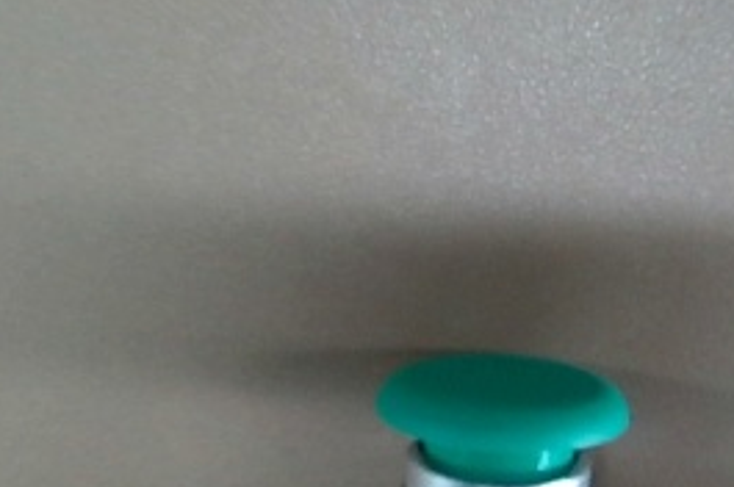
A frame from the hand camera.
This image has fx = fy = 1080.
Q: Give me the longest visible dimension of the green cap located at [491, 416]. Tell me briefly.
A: Probably 37mm.
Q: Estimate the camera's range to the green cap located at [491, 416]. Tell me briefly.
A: Roughly 157mm from the viewpoint.
